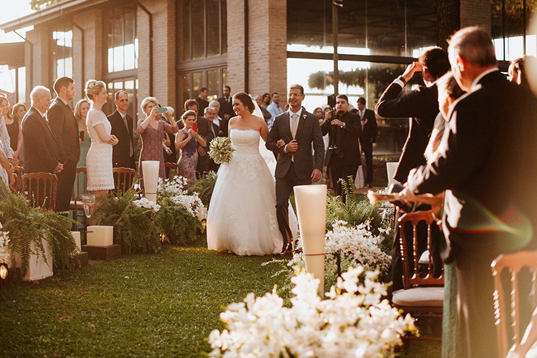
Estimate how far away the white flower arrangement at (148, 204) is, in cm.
870.3
